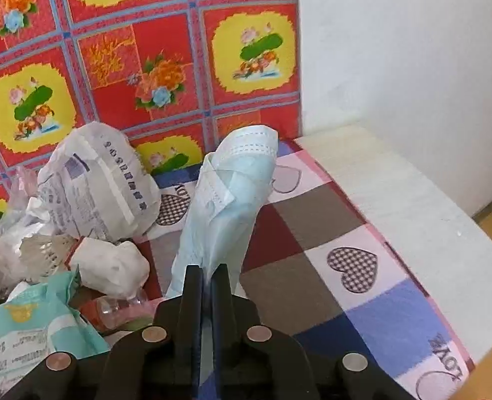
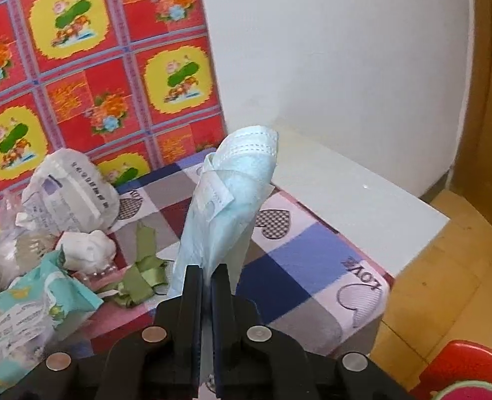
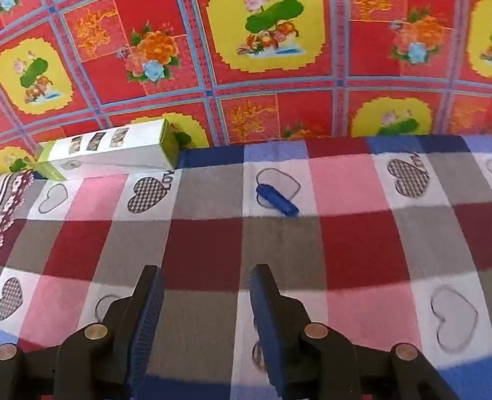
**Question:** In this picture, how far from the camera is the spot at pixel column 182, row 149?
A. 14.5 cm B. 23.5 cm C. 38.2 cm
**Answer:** C

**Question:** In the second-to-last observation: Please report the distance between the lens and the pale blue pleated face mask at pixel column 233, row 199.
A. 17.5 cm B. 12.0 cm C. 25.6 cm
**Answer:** B

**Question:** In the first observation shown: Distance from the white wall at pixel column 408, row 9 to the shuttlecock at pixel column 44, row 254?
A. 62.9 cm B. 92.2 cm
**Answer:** A

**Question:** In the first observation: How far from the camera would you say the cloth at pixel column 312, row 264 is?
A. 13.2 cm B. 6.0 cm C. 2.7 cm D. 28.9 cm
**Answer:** D

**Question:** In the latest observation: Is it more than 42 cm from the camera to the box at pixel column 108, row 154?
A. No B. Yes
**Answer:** A

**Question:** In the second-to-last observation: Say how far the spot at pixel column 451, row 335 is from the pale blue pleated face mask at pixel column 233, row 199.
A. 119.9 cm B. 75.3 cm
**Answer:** A

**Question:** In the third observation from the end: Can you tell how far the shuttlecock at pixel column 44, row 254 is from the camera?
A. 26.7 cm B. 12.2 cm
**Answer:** A

